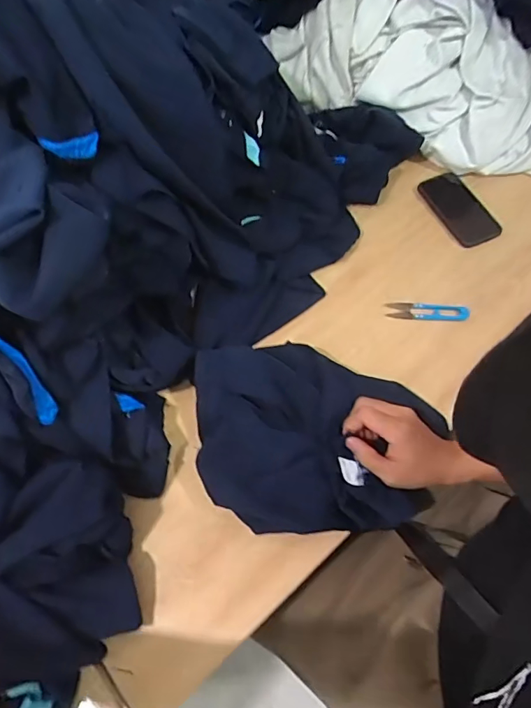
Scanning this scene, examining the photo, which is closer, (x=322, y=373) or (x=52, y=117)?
(x=52, y=117)

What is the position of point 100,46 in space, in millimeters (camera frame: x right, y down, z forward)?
(-178, -332, 511)

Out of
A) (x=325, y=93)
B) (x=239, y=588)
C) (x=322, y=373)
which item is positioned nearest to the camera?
(x=239, y=588)

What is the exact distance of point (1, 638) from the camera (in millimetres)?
464

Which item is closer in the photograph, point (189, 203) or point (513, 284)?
point (189, 203)

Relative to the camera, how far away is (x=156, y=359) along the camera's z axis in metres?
0.612

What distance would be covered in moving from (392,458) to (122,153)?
47.2cm

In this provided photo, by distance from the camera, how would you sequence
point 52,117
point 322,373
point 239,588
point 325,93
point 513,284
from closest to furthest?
point 52,117
point 239,588
point 322,373
point 513,284
point 325,93

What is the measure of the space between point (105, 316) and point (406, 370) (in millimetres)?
413

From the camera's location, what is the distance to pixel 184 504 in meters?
0.607

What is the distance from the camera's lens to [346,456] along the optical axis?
0.571 m

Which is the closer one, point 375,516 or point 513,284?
point 375,516

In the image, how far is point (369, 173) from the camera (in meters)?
0.810

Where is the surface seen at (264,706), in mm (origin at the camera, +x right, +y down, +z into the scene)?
(-3, 888, 1193)

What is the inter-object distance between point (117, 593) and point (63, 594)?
0.056 meters

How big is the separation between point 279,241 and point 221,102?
210 millimetres

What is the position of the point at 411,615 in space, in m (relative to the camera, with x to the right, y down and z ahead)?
(0.159, 0.286, 0.517)

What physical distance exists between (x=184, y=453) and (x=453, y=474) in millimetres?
342

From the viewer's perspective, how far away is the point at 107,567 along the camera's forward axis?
53.5cm

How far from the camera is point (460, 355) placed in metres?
0.681

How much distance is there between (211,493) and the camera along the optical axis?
56.1 centimetres

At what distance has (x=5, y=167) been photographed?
45.2 centimetres

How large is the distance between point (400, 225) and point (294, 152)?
0.217 meters
